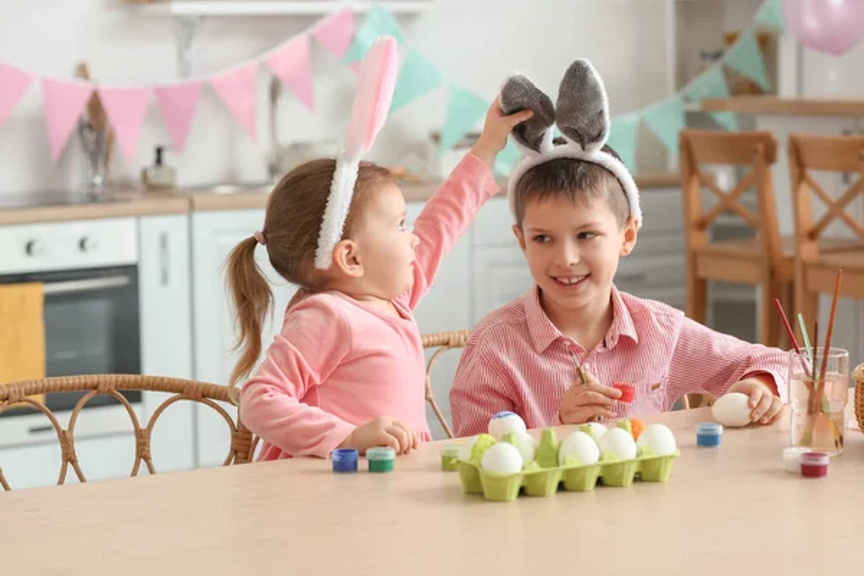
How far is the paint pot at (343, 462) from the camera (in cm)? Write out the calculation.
Edges: (331, 460), (358, 460)
Real size ≈ 3.5 cm
Size in pixels = 358 - 331 = 27 px
Focal length ≈ 2060 px
Distance = focal length * real size / size in pixels = 2060 * 3.5 / 27 = 267.0 cm
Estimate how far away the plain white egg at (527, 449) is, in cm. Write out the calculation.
Edges: (520, 434), (533, 460)
Real size ≈ 3.6 cm
Size in pixels = sqrt((533 - 520)^2 + (460 - 434)^2) = 29 px
Distance = focal length * real size / size in pixels = 2060 * 3.6 / 29 = 255.7 cm
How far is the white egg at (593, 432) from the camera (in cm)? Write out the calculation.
Edges: (581, 424), (600, 438)
Real size ≈ 2.9 cm
Size in pixels = sqrt((600 - 581)^2 + (438 - 424)^2) = 24 px
Distance = focal length * real size / size in pixels = 2060 * 2.9 / 24 = 248.9 cm
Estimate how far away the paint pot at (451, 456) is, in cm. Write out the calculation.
Edges: (450, 444), (450, 471)
Real size ≈ 3.5 cm
Size in pixels = 471 - 444 = 27 px
Distance = focal length * real size / size in pixels = 2060 * 3.5 / 27 = 267.0 cm
